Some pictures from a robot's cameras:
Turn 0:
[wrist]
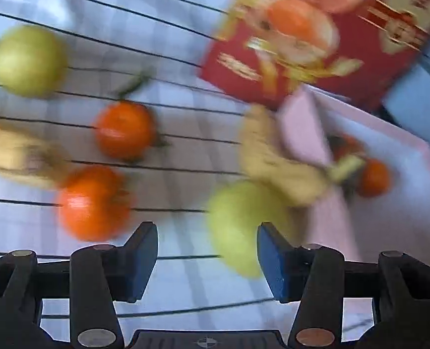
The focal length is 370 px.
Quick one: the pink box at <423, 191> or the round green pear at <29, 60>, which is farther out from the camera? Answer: The pink box.
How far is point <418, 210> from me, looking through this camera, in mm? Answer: Approx. 396 millimetres.
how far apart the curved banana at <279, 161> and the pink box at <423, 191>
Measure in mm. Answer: Approx. 230 millimetres.
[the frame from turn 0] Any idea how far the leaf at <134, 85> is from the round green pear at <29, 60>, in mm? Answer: Approx. 85 millimetres.
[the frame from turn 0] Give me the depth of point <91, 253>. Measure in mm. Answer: Approx. 95 millimetres.
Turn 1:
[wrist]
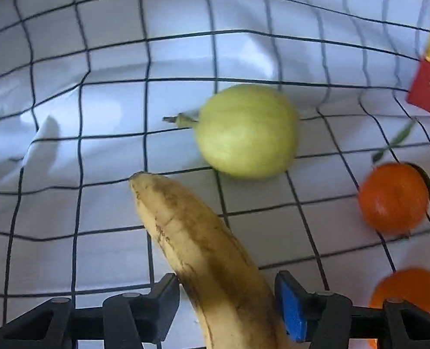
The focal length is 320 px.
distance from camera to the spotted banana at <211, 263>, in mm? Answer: Approx. 124 millimetres.
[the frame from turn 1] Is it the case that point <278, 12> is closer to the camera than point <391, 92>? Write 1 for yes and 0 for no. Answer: 1
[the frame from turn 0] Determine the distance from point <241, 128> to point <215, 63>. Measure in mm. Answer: Approx. 78 millimetres.
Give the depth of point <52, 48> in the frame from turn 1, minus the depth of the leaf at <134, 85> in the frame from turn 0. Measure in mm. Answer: -62 millimetres.
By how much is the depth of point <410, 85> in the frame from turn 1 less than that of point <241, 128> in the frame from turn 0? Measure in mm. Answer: 110 millimetres.
